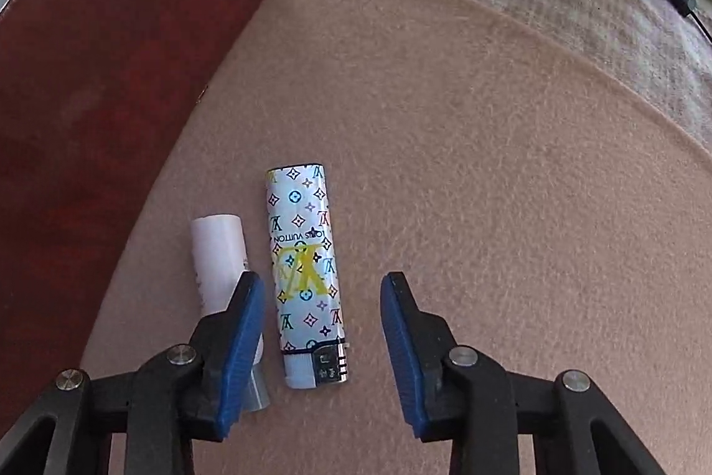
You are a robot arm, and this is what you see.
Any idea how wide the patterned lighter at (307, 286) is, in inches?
0.9 in
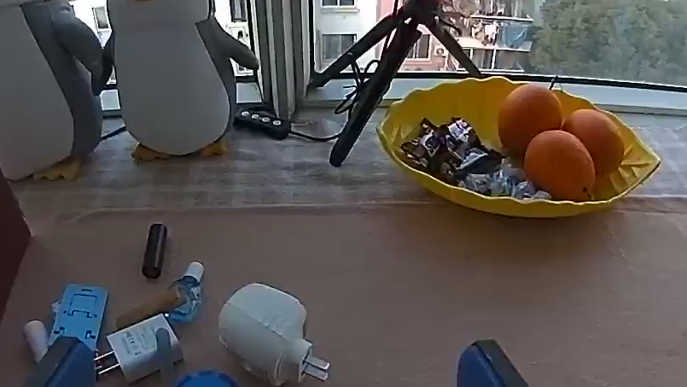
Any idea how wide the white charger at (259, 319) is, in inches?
2.0 in
